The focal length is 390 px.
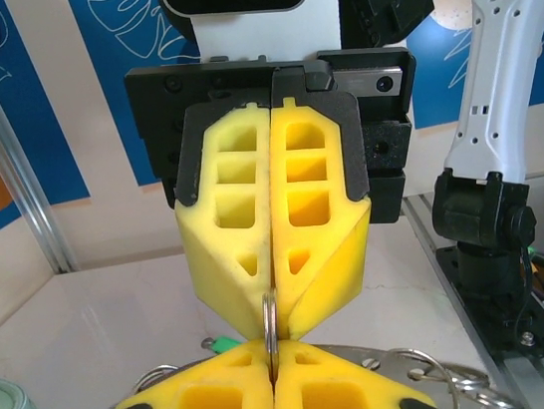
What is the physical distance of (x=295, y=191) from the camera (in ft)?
0.325

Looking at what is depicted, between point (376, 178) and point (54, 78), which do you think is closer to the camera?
point (376, 178)

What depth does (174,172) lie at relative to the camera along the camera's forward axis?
153 mm

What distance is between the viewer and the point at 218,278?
3.69 inches

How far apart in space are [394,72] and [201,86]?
67 millimetres

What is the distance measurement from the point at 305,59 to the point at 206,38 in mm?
36

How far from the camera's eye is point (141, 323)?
0.561m

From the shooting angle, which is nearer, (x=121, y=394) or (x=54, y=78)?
(x=121, y=394)

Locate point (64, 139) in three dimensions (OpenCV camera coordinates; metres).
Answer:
(-0.408, -0.128, 0.765)

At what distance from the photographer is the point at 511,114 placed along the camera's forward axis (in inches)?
14.23

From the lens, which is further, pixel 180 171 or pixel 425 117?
pixel 425 117

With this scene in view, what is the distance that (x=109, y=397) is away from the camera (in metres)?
0.439

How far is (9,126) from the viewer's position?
0.761 m

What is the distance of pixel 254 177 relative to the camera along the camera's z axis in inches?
4.21

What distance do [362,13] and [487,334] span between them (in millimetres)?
336

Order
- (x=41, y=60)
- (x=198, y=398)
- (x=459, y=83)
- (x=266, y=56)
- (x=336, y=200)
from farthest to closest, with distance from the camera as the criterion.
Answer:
(x=41, y=60)
(x=459, y=83)
(x=266, y=56)
(x=336, y=200)
(x=198, y=398)

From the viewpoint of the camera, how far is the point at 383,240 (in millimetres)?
613

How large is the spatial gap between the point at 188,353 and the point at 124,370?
8.4 centimetres

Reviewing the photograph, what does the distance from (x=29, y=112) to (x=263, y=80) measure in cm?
78.6

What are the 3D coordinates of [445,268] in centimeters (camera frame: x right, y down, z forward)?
(22.5, 8.3, 50.4)

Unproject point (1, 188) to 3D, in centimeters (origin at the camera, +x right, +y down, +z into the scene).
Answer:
(-53.1, -3.2, 76.0)

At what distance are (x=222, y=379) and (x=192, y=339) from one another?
0.460 meters

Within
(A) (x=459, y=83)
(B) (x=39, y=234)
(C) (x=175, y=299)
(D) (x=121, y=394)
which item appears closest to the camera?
(D) (x=121, y=394)
